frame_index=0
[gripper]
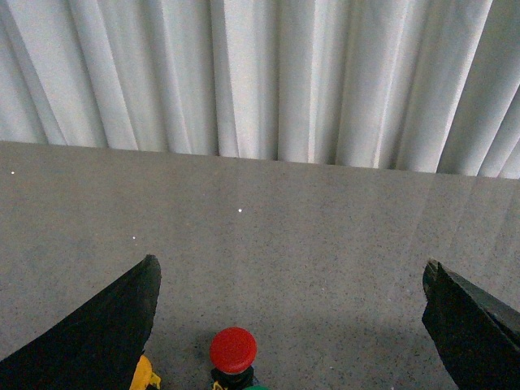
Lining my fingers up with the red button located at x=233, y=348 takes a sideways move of 3.0 cm to the left.
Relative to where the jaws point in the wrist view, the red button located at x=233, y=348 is 16.2 cm down.
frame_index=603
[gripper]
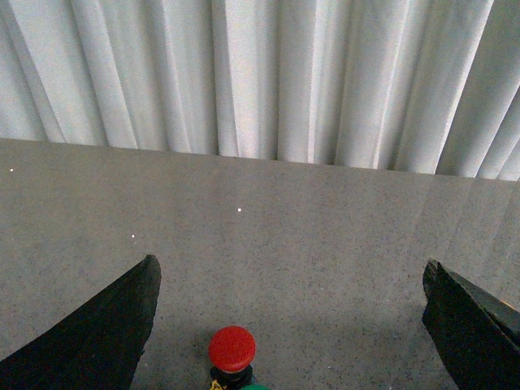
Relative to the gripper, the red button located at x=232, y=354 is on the left.
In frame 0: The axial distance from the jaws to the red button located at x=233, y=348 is 8.6 cm.
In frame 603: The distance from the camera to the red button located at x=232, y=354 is 25.3 cm.
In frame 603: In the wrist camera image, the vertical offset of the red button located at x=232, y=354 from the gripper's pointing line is 16.2 cm down.
